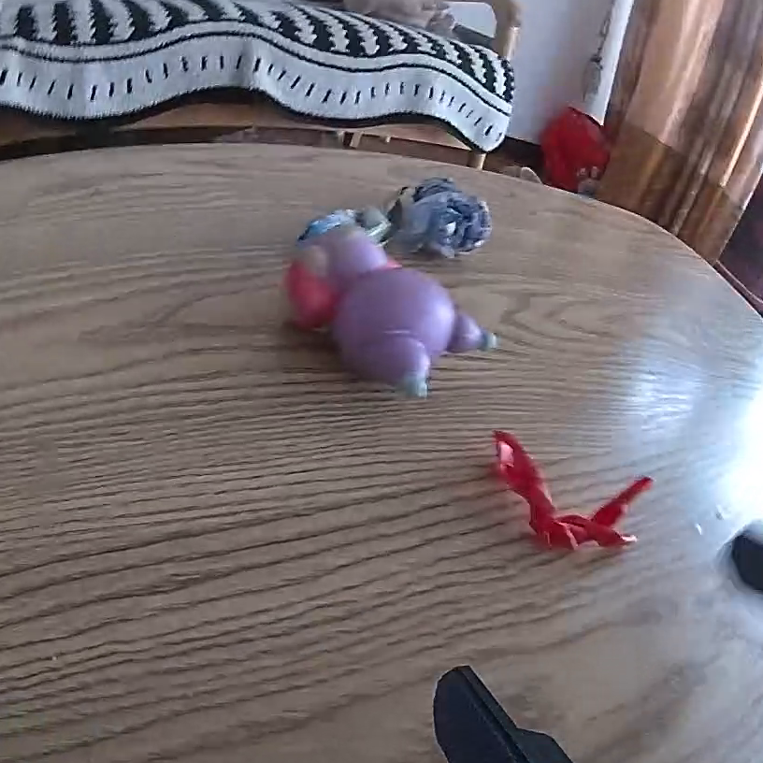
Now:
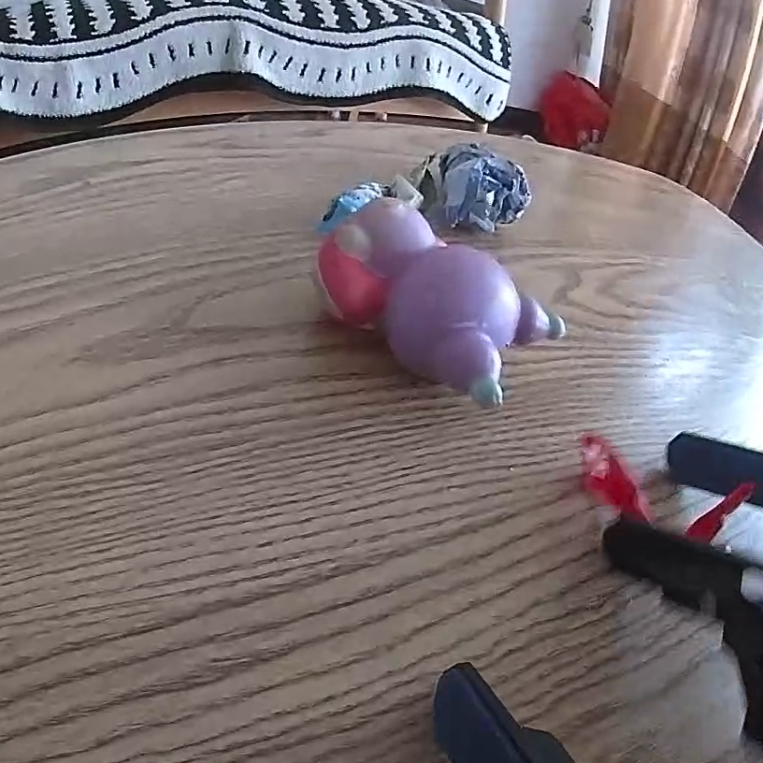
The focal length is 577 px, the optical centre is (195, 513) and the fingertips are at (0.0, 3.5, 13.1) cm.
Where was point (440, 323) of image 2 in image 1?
[377, 330]
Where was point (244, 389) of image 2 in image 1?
[216, 374]
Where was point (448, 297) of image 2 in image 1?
[387, 309]
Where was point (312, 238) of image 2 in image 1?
[288, 255]
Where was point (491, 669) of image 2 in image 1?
[399, 603]
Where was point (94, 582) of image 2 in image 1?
[83, 510]
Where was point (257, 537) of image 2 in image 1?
[215, 486]
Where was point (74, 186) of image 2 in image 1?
[81, 192]
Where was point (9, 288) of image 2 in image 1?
[18, 278]
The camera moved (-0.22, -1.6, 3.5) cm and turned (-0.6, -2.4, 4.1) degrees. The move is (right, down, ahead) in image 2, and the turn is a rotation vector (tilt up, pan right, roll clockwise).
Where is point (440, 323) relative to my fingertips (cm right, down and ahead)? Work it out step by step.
In image 1: (377, 330)
Lens distortion: too large to triangulate
Depth ≈ 13.9 cm
Right of the camera ≈ 6.6 cm
Down from the camera ≈ -5.1 cm
Offset = (right, down, depth) - fingertips = (6.6, -5.1, 13.9) - (0.0, 3.5, 13.1) = (6.6, -8.6, 0.8) cm
If I closed now, would that point be between the fingertips? no
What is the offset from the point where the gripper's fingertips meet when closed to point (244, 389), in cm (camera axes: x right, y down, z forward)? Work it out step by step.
In image 1: (216, 374)
Lens distortion: small
Without the rotation = (216, 374) rotated by (0.6, 2.4, -4.1) degrees = (230, 365)
Shift in y = 365 - 389 = -24 px
Pixels from centre = 365 - 513 = -148 px
Depth = (focal length × move down - pixels from centre × move ahead) / shift = (577 × (-1.6) - (-148) × 3.5) / (-24) = (-923.2 - (-518)) / (-24) = -405.2 / (-24) = 16.9 cm
Right of the camera = (x - centre x) × depth / focal length = (244 - 195) × 16.9 / 577 = 1.4 cm
Down from the camera = (y - centre y) × depth / focal length = (389 - 513) × 16.9 / 577 = -3.6 cm
Offset = (right, down, depth) - fingertips = (1.4, -3.6, 16.9) - (0.0, 3.5, 13.1) = (1.4, -7.1, 3.8) cm
If I closed now, would that point be between the fingertips? no
